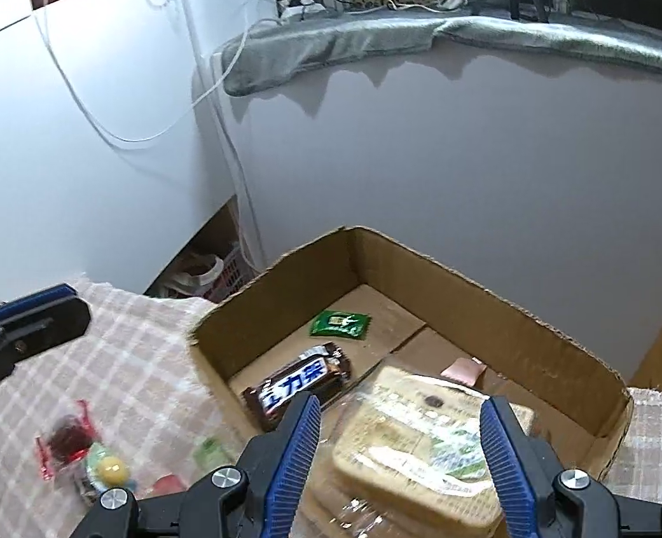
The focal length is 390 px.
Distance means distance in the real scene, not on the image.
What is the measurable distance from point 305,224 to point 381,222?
0.171m

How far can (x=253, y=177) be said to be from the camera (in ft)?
2.653

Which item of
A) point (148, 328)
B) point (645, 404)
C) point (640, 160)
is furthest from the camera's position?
point (640, 160)

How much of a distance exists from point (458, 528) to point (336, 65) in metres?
0.633

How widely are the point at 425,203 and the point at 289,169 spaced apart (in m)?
0.275

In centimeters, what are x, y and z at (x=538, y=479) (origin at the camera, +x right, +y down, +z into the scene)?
(4.3, 4.5, 6.6)

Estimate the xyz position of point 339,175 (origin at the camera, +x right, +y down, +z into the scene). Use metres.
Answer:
(0.012, -0.174, 0.717)

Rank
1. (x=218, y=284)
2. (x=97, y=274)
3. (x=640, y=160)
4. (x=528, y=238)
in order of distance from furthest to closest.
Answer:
(x=218, y=284) > (x=528, y=238) > (x=97, y=274) > (x=640, y=160)

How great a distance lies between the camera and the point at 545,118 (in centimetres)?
49.0

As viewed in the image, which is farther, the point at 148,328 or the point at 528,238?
the point at 528,238

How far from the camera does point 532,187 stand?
56.8cm

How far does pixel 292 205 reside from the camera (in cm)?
81.5

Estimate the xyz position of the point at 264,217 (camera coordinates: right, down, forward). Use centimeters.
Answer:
(-15.2, -11.6, 87.3)

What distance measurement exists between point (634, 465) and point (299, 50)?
2.261 feet

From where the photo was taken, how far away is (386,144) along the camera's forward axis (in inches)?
25.14

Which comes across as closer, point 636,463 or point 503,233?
point 636,463

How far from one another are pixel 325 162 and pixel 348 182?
0.056 m

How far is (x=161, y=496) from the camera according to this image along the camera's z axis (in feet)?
0.244

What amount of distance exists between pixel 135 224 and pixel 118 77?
10.01 inches

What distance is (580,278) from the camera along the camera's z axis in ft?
2.047

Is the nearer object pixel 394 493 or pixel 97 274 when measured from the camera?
pixel 394 493

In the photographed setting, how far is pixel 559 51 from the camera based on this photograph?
0.418m

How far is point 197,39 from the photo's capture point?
63.6 cm
